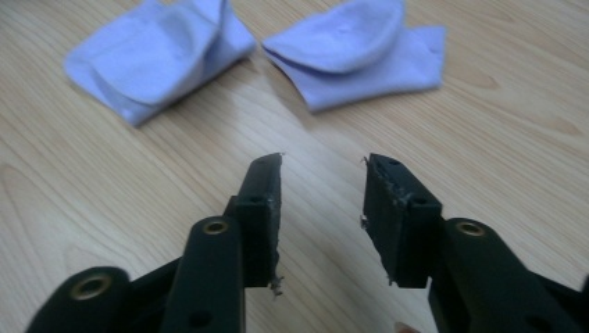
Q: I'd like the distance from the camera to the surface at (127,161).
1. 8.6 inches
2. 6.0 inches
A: 2. 6.0 inches
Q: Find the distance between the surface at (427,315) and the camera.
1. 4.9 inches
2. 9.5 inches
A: 1. 4.9 inches
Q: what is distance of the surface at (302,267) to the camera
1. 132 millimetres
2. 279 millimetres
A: 1. 132 millimetres
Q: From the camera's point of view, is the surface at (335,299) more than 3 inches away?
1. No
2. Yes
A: 2. Yes
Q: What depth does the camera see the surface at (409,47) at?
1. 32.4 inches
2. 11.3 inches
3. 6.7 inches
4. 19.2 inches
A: 3. 6.7 inches
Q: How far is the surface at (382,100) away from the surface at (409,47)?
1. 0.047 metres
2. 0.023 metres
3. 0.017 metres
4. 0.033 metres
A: 4. 0.033 metres
